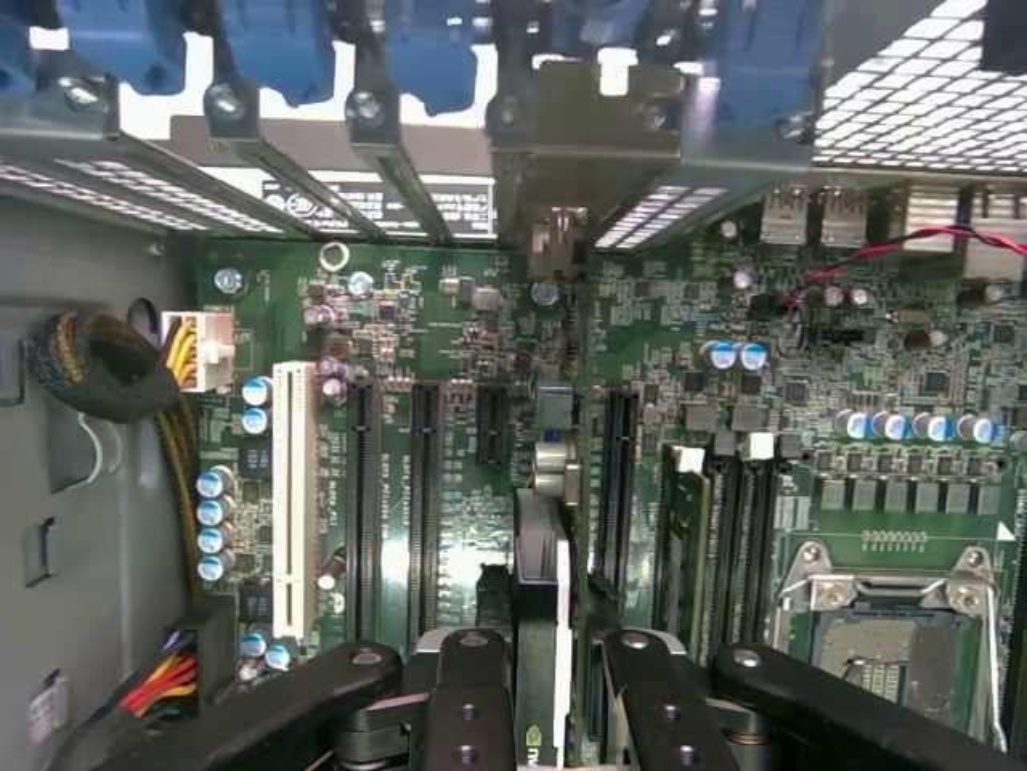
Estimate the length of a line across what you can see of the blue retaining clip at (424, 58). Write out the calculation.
Physical size ~ 1.1 cm
Edges: (387, 58), (475, 58)
Apparent size = 475 - 387 = 88 px
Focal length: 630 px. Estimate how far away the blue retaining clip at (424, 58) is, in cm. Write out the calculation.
Depth = focal length * physical size / apparent size = 630 * 1.1 / 88 = 7.9 cm
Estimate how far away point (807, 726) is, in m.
0.087
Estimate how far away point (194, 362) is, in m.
0.177
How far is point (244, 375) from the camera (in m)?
0.201
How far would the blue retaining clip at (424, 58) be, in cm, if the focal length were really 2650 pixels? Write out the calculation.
Depth = focal length * physical size / apparent size = 2650 * 1.1 / 88 = 33.1 cm
